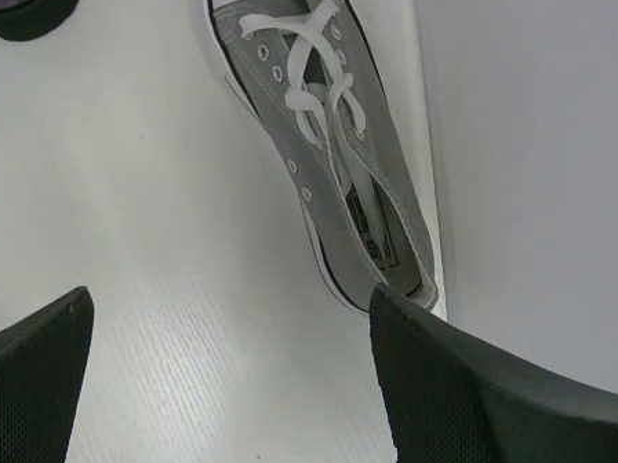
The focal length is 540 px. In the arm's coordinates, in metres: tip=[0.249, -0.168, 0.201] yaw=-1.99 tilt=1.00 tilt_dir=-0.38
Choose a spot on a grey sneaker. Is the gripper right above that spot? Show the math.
Grey sneaker: pixel (284, 26)
Going straight down, the gripper lands at: (247, 296)
Gap right in the image ≈ 0.022 m
Gap up in the image ≈ 0.139 m
Image right, in the arm's axes = (cos(yaw), sin(yaw)) = (cos(-1.99), sin(-1.99)) = (-0.407, -0.913)
Image up, in the arm's axes = (-sin(yaw), cos(yaw)) = (0.913, -0.407)
Move = gap right × image right + gap up × image up = 0.022 × (-0.407, -0.913) + 0.139 × (0.913, -0.407) = (0.118, -0.077) m
New position = tip + move = (0.249, -0.168) + (0.118, -0.077) = (0.367, -0.245) m
Distance to move = √(0.118² + (-0.077)²) = 0.141 m
Lined up (within 0.02 m)? 0.141 ≥ 0.02, so no
